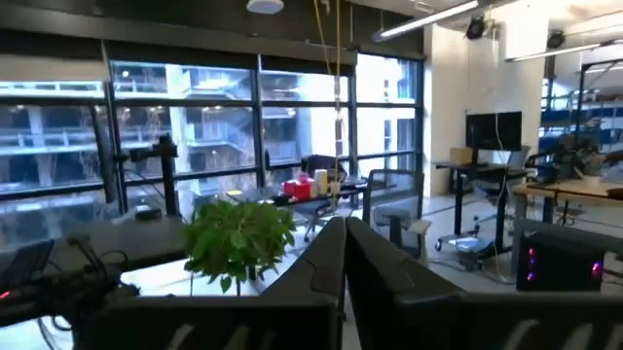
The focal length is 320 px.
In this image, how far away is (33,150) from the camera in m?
2.791

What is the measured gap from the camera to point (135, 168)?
309.0 centimetres

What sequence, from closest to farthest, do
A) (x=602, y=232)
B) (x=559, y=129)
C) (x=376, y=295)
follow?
1. (x=376, y=295)
2. (x=602, y=232)
3. (x=559, y=129)

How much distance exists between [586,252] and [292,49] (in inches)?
129.86

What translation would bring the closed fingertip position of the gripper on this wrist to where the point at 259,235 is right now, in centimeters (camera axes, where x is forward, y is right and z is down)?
(49.2, -11.9, 9.3)

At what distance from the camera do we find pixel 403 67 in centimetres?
464.3

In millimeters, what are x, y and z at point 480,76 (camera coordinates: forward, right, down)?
(4940, 2576, -1587)

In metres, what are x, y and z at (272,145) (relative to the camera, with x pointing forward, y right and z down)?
(3.861, -0.541, -0.387)

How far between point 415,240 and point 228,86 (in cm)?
254.8

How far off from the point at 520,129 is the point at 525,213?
0.734m

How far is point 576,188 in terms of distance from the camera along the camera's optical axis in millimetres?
2434

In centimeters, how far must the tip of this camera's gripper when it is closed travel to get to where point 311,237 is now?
358.6

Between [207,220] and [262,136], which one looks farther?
[262,136]

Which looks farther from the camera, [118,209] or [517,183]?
[517,183]

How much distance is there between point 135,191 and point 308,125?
6.856 ft

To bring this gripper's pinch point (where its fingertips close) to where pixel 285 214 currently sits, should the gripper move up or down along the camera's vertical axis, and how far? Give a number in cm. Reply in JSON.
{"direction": "down", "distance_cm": 6.0}

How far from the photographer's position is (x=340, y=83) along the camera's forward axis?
4181 millimetres

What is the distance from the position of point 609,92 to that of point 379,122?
9.112 ft

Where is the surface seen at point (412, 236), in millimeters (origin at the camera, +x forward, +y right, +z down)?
(2361, 715, 446)

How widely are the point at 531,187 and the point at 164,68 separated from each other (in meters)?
3.566

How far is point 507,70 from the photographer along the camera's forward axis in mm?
4975

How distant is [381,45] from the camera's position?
14.156 ft

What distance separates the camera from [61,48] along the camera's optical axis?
2.706m

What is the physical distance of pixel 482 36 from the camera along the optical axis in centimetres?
476.2

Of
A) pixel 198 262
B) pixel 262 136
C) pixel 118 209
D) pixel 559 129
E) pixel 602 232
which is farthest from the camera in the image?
pixel 559 129

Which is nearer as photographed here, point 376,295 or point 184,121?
point 376,295

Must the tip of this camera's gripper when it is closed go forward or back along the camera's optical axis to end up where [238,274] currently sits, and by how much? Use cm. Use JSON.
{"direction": "forward", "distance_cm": 48.3}
